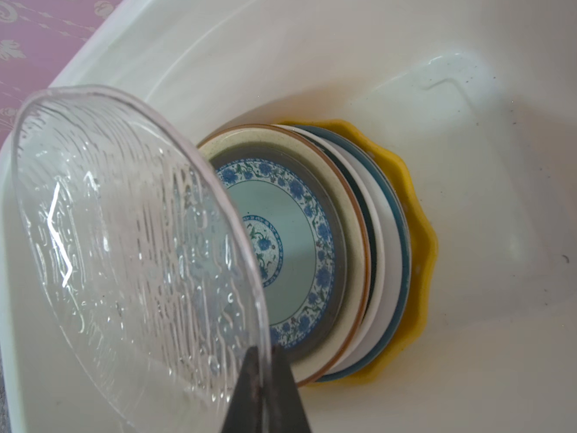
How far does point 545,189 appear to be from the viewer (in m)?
0.210

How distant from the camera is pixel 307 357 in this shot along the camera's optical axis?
20.5cm

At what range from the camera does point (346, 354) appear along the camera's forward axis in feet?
0.665

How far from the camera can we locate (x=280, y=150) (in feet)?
0.664

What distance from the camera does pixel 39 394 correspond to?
0.160 metres

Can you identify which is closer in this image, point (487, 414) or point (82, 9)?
point (487, 414)

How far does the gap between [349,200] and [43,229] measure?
0.177 m

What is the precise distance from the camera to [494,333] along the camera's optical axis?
0.733 feet

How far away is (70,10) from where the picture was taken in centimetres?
28.8

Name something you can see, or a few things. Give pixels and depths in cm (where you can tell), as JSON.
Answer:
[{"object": "clear glass plate", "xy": [123, 248]}, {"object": "bin", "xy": [429, 32], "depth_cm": 20.6}, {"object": "yellow scalloped plate", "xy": [425, 257], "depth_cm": 19.4}, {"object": "blue-patterned plate", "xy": [281, 248], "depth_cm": 22.2}]

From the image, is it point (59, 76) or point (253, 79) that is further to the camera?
point (253, 79)

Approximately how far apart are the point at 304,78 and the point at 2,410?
74.6cm

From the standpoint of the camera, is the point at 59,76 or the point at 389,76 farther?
the point at 389,76

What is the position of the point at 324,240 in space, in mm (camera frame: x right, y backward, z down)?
(23, -201, 14)

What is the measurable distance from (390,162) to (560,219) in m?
0.114

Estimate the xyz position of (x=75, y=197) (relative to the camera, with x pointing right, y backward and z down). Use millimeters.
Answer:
(-109, -140, -9)

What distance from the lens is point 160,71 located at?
5.84 inches

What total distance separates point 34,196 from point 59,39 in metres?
0.285
